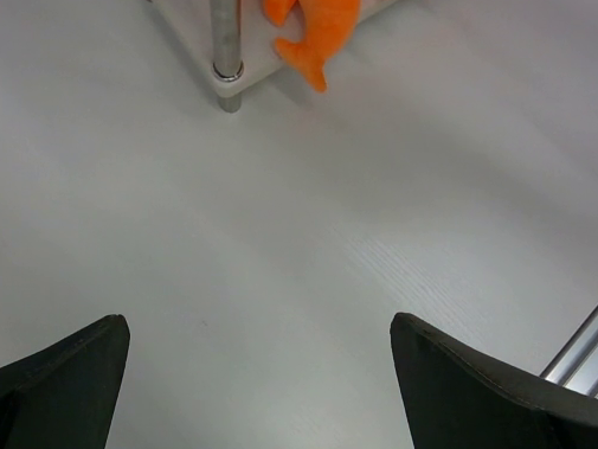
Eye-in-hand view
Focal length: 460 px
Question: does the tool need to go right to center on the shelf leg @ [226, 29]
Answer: no

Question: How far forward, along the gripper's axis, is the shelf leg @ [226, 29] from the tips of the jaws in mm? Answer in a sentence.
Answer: The along-axis distance from the fingertips to the shelf leg @ [226, 29] works out to 298 millimetres.

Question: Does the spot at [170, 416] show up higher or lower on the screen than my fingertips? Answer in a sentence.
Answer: The spot at [170, 416] is lower in the picture.

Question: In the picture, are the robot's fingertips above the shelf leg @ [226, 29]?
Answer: No.

